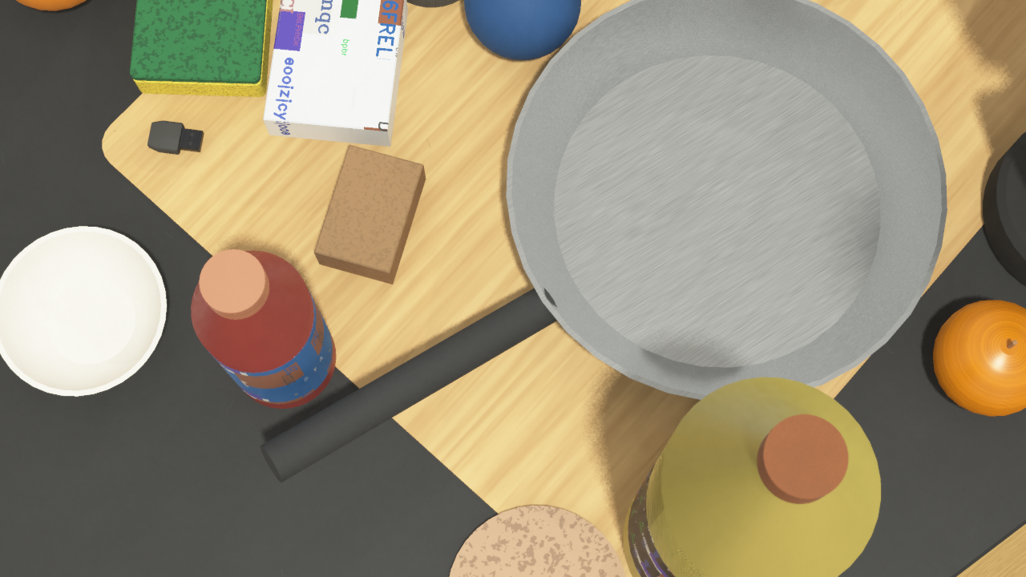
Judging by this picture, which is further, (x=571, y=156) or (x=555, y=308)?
(x=571, y=156)

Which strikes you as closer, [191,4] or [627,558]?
[627,558]

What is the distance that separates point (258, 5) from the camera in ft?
2.985

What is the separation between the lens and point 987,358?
2.723 feet

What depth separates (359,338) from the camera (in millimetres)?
889

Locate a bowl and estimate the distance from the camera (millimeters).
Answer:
(80, 311), 891 millimeters

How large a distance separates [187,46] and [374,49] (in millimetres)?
107

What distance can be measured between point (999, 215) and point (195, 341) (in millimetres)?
451

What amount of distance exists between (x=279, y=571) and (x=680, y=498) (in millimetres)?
312

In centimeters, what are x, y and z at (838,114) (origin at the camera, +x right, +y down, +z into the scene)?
(18.8, -10.0, 91.8)

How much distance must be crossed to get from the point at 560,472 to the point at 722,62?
25.8 cm

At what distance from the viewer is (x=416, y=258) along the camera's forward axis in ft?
2.956

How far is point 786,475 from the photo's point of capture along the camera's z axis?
1.832 feet

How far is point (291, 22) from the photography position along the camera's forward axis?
908 mm

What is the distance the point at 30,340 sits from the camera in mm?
879

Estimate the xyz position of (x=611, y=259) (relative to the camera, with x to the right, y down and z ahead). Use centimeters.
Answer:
(5.6, -1.7, 89.6)

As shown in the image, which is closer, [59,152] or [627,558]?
[627,558]

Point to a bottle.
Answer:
[263, 327]

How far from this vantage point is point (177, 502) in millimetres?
868
